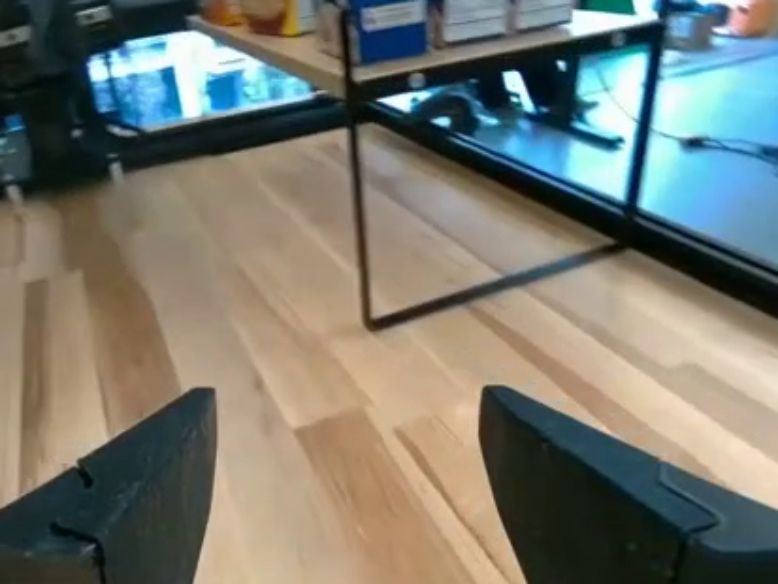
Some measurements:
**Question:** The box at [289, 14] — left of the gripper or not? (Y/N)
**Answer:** Y

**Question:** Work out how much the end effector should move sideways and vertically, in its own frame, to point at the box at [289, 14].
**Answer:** Go 1.9 cm left and 9.7 cm up.

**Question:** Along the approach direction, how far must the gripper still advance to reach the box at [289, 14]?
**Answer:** 37.5 cm ahead.

